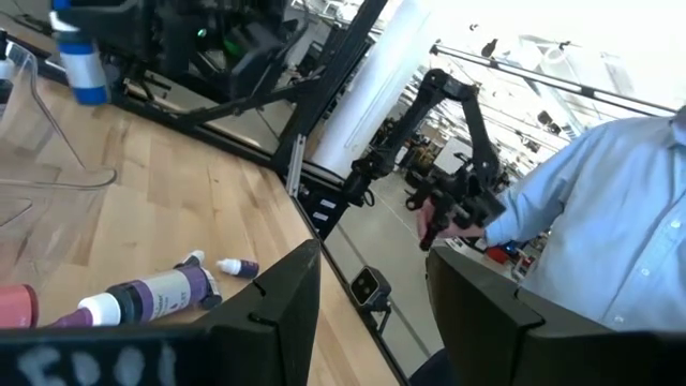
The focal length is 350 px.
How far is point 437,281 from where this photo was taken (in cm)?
9.7

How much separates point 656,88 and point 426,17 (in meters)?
2.039

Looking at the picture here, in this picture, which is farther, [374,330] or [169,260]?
[374,330]

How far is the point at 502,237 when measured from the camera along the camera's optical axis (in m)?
0.624

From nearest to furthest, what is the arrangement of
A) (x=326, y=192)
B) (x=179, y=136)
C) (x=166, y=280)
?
(x=166, y=280), (x=179, y=136), (x=326, y=192)

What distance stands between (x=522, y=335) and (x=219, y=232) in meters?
0.466

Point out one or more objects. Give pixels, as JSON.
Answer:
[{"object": "light blue shirt", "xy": [600, 214]}]

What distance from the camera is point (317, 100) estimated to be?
2.639 feet

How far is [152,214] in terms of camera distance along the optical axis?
42.3 cm

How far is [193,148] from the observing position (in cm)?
66.6

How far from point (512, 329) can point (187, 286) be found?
11.81 inches

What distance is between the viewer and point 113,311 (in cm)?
23.8

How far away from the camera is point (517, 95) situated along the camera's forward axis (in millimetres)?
3772

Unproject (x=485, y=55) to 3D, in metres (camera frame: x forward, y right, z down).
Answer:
(3.817, 1.537, -1.560)

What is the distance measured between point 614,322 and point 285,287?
53.4cm

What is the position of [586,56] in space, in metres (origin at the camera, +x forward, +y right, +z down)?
(3.183, 2.233, -1.297)

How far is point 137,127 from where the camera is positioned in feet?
1.976

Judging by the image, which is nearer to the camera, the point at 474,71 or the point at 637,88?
the point at 637,88
